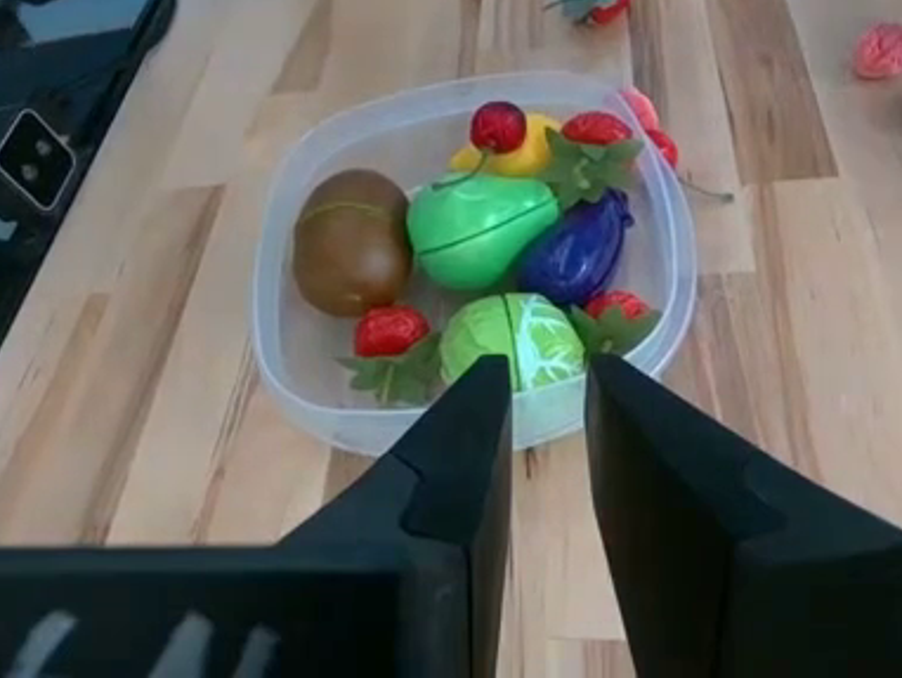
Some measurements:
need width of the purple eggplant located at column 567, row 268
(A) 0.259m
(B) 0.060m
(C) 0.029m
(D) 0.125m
C

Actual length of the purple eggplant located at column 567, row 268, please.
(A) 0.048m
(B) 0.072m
A

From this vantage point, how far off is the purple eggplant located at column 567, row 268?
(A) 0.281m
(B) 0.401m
A

